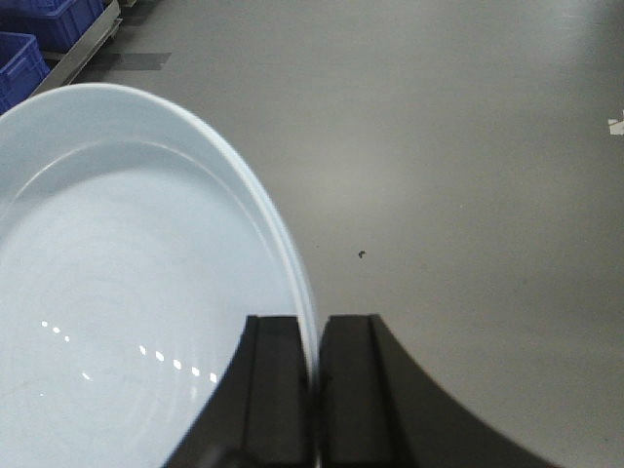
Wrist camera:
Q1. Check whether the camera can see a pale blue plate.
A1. yes

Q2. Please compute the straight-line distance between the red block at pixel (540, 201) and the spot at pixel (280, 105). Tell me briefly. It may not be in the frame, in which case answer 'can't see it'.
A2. can't see it

